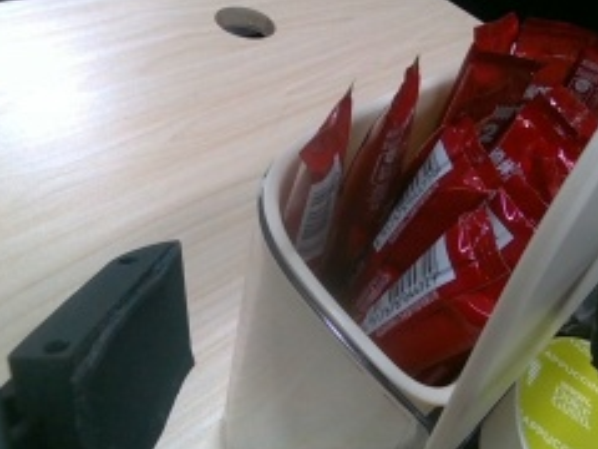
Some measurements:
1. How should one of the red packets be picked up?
Pinch it gently by its top edge and lift it straight up so the wrapper doesn't tear.
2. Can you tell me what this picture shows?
A cream-coloured container full of shiny red packets stands on a light wood-grain table, with a dark gripper part at the lower left and a lime-green round item at the lower right.
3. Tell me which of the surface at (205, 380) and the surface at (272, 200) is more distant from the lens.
Between the surface at (205, 380) and the surface at (272, 200), the one lying at greater depth is the surface at (205, 380).
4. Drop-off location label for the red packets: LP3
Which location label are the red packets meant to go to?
LP3
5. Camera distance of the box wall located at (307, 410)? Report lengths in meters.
From the viewpoint of this photo, the box wall located at (307, 410) is 0.136 metres away.
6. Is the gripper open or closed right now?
I can't tell for certain, because only one dark jaw is clearly visible at the lower left.
